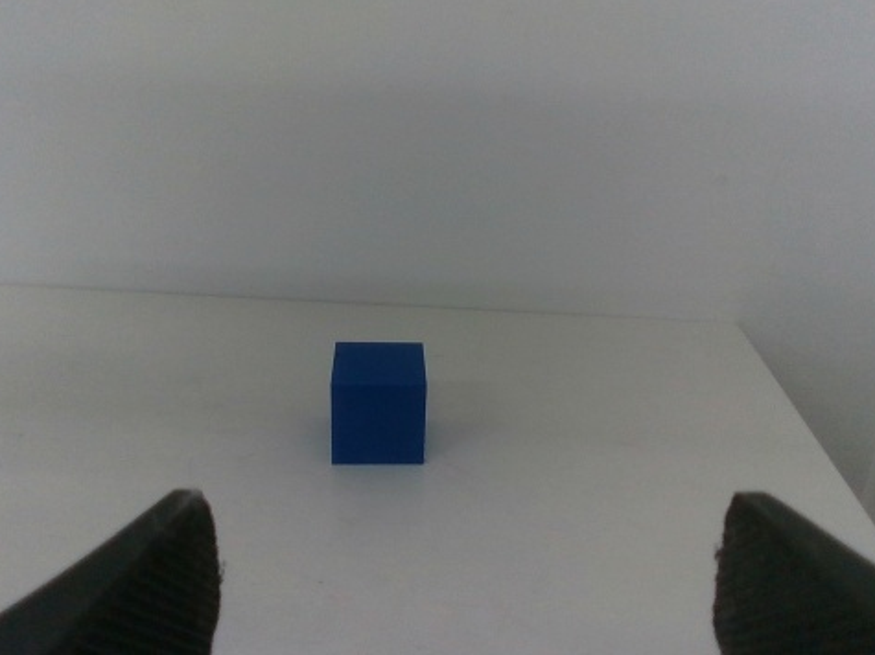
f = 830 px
Input: Find: distance between gripper tips and the blue cube. Reply in plain English.
Output: The gap is 323 millimetres.
